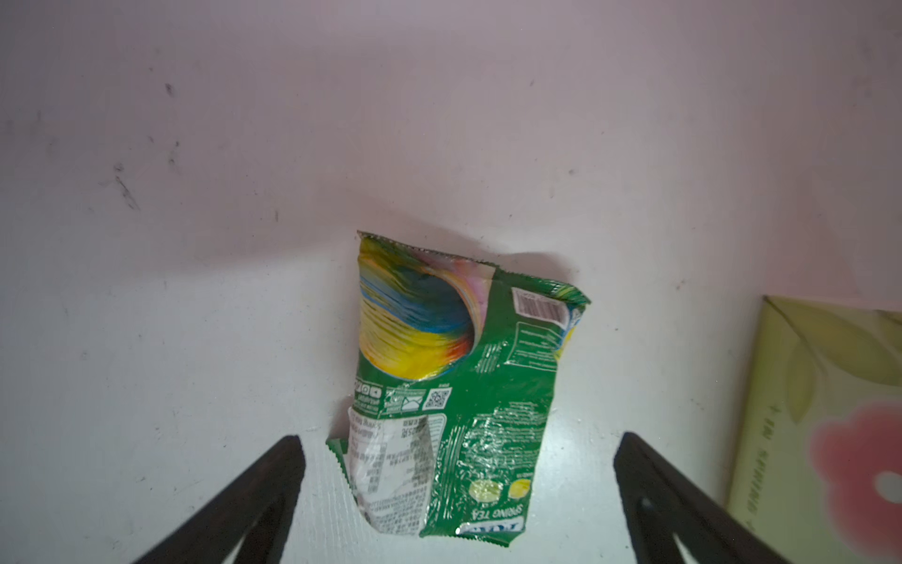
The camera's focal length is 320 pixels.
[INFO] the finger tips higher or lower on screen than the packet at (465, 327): lower
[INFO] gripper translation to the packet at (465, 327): right 1 cm; up 0 cm; forward 6 cm
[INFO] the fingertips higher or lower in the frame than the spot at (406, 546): higher
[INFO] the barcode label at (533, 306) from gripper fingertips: 9 cm
